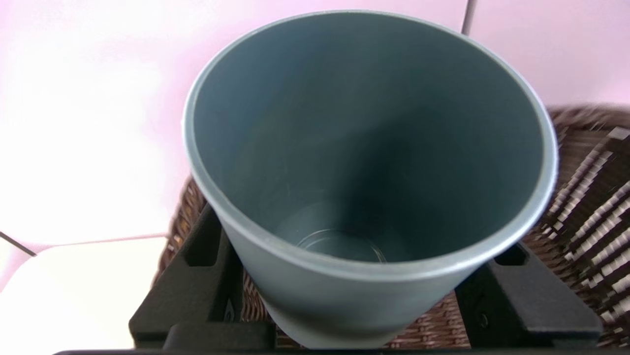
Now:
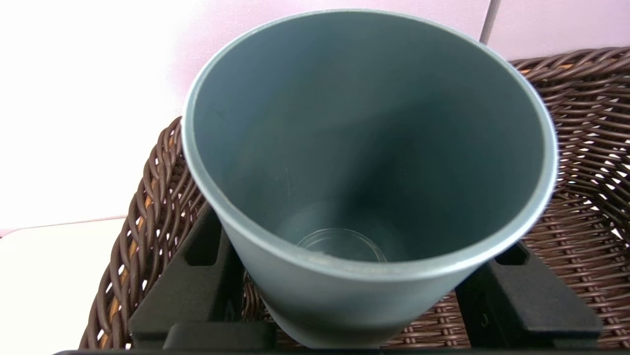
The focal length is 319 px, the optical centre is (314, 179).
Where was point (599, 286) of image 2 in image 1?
hidden
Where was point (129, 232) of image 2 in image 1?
[168, 248]
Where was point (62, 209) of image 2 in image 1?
[92, 229]
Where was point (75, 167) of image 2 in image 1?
[110, 194]
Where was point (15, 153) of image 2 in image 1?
[63, 181]
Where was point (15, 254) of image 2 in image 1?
[48, 269]
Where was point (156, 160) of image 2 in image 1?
[188, 191]
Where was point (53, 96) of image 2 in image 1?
[104, 136]
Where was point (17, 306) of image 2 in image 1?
[52, 316]
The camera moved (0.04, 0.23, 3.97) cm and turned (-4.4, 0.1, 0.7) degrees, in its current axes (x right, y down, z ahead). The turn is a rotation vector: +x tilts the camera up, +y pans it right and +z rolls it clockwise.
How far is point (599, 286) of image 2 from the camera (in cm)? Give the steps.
Same point in image 1: hidden, so can't triangulate
Estimated depth ≈ 18.8 cm
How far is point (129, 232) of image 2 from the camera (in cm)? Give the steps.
Same point in image 1: (168, 248)
Lens distortion: small
Without the rotation = (168, 248) rotated by (4.4, -0.1, -0.7) degrees = (170, 225)
Disparity in x = 170 − 129 = 41 px
Pixels from centre = 170 − 314 = -144 px
Depth = (focal length × move right − pixels from centre × move ahead) ÷ disparity = (319 × 0.04 − (-144) × 3.97) ÷ 41 = (12.76 − (-571.68)) ÷ 41 = 584.44 ÷ 41 = 14.3 cm
